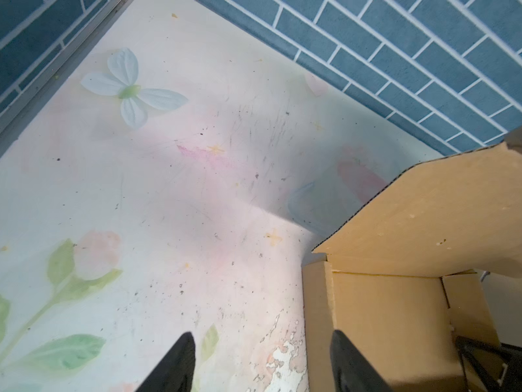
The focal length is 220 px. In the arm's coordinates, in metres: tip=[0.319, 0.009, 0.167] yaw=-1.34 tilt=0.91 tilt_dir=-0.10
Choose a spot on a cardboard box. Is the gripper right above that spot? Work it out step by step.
Cardboard box: at (485, 208)
Spot straight below the gripper: (198, 322)
Error right in the image ~ 0.190 m
Error up in the image ~ 0.081 m
Image right, in the arm's axes = (cos(yaw), sin(yaw)) = (cos(-1.34), sin(-1.34)) = (0.229, -0.973)
Image up, in the arm's axes = (-sin(yaw), cos(yaw)) = (0.973, 0.229)
Move = error right * image right + error up * image up = 0.190 * (0.229, -0.973) + 0.081 * (0.973, 0.229) = (0.122, -0.166) m
New position = tip + move = (0.319, 0.009) + (0.122, -0.166) = (0.441, -0.157) m
Distance to move = sqrt(0.122**2 + (-0.166)**2) = 0.206 m
Lined up (within 0.02 m)? 0.206 >= 0.02, so no
